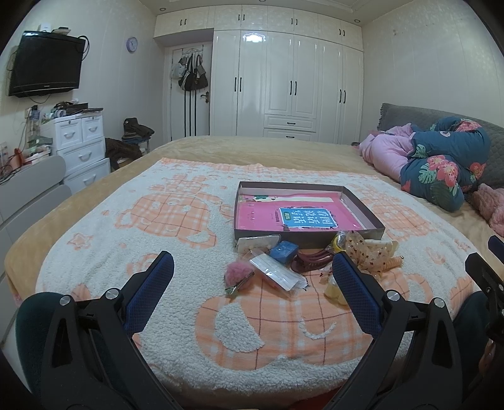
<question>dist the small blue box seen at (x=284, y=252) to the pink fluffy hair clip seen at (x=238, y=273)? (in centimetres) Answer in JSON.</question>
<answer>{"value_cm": 8}</answer>
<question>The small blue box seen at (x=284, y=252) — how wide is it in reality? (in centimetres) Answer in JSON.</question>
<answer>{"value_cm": 3}</answer>
